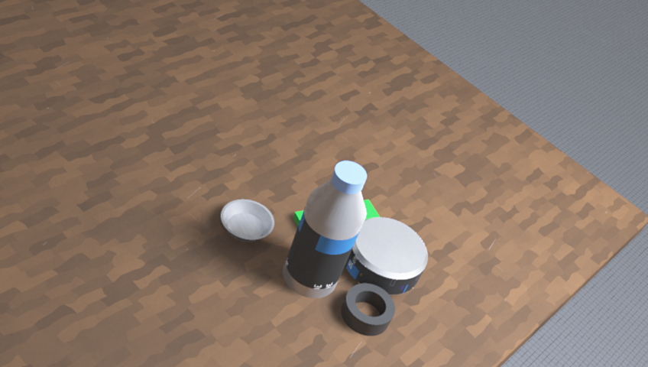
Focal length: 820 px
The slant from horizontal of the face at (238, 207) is 59°.
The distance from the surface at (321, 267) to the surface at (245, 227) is 4.5 inches.
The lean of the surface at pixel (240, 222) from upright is 90°.
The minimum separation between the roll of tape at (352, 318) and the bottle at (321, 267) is 0.6 inches.
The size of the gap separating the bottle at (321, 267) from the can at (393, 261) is 0.5 inches.
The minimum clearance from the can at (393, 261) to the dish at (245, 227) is 3.1 inches.
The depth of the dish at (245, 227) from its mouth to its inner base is 0.5 inches.
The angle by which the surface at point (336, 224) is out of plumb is 27°.
